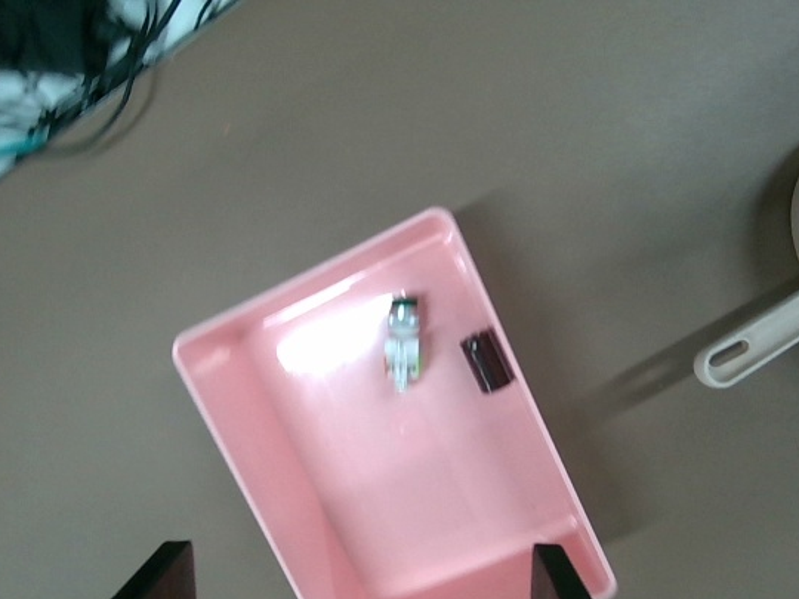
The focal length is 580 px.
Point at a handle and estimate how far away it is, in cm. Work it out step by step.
Location: (795, 318)
Edges: (756, 317), (779, 354)
Size in pixels = √((779 − 756)² + (354 − 317)²) = 44 px
True size ≈ 3.3 cm
Depth = focal length × true size / size in pixels = 580 × 3.3 / 44 = 43.5 cm
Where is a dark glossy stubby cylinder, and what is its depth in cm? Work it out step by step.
Location: (489, 363)
Edges: (475, 335), (499, 387)
Size in pixels = √((499 − 475)² + (387 − 335)²) = 57 px
True size ≈ 5.1 cm
Depth = focal length × true size / size in pixels = 580 × 5.1 / 57 = 51.9 cm
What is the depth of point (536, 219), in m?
0.496
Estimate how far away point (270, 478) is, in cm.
49.9
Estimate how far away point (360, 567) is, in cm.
56.6
